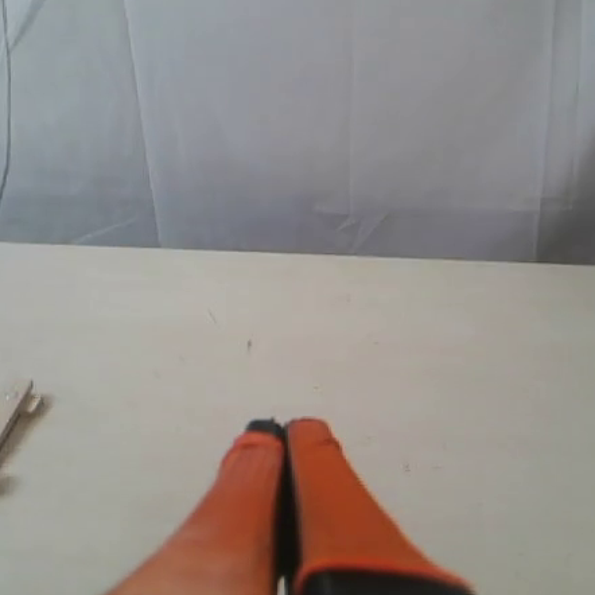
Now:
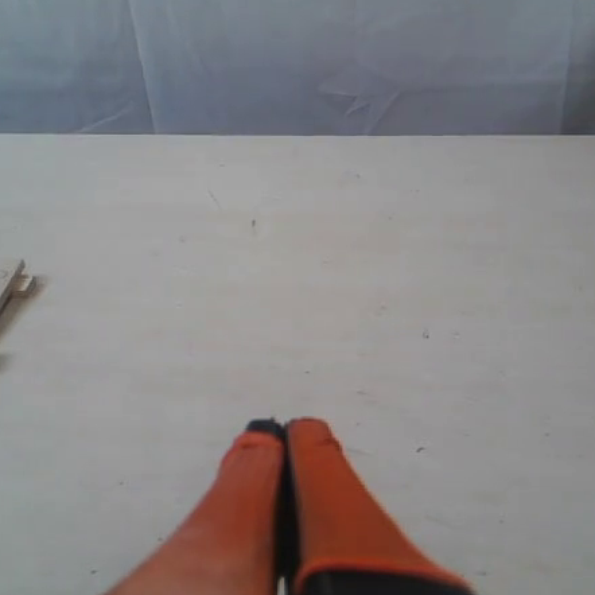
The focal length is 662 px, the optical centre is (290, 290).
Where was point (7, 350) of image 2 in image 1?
[15, 472]
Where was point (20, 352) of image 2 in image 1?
[27, 474]
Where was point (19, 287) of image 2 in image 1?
[27, 408]
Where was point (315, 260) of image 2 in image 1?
[306, 385]
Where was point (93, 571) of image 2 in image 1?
out of view
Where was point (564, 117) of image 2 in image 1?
[538, 246]
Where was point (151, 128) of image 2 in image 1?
[156, 240]
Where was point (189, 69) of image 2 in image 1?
[193, 185]
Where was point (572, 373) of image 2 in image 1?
[542, 512]
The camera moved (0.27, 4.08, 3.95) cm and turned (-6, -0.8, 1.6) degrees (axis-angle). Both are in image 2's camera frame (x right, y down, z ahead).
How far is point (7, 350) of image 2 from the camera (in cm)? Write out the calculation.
Match in image 1: (15, 472)
Lens distortion: small
Without the rotation = (15, 472) rotated by (6, 0.8, -1.6) degrees = (36, 406)
Disparity in y = 406 - 350 = 56 px
Pixels from centre = 406 - 290 = 116 px
Depth = (focal length * move down - pixels from centre * move ahead) / disparity = (662 * 4.08 - 116 * 3.95) / 56 = (2700.96 - 458.2) / 56 = 2242.76 / 56 = 40.0 cm
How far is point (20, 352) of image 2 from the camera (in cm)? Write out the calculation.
Match in image 1: (27, 474)
Lens distortion: small
Without the rotation = (27, 474) rotated by (6, 0.8, -1.6) degrees = (48, 407)
Disparity in y = 407 - 352 = 55 px
Pixels from centre = 407 - 290 = 117 px
Depth = (focal length * move down - pixels from centre * move ahead) / disparity = (662 * 4.08 - 117 * 3.95) / 55 = (2700.96 - 462.15) / 55 = 2238.81 / 55 = 40.7 cm
